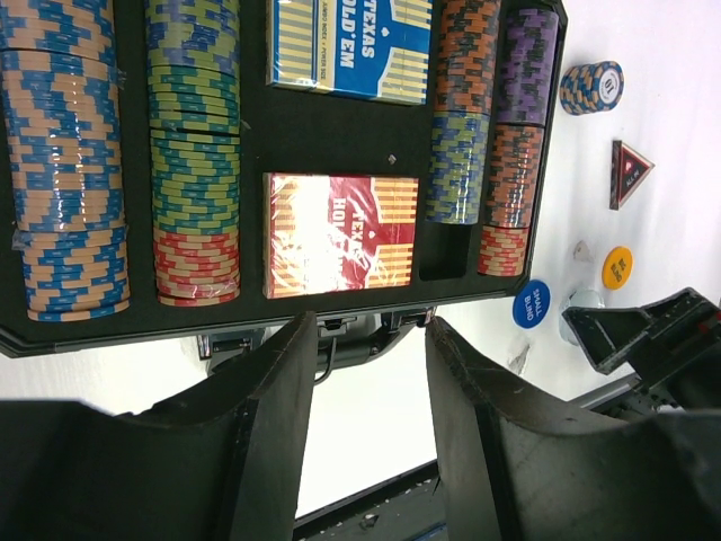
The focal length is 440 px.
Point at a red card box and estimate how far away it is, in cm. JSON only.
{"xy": [340, 251], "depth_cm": 24.4}
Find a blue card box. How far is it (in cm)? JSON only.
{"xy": [350, 46], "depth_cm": 22.0}
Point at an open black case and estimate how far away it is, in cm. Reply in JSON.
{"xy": [339, 135], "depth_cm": 23.7}
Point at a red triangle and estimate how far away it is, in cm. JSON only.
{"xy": [631, 171], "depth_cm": 45.0}
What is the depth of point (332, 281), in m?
0.246
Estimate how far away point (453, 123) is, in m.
0.257
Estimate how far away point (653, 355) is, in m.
0.371
